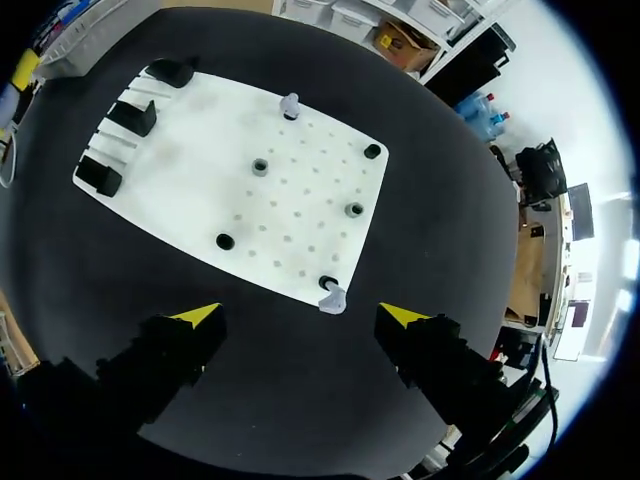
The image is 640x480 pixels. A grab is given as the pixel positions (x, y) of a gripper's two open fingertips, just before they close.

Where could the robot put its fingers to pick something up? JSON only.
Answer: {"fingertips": [[264, 121], [305, 117]]}

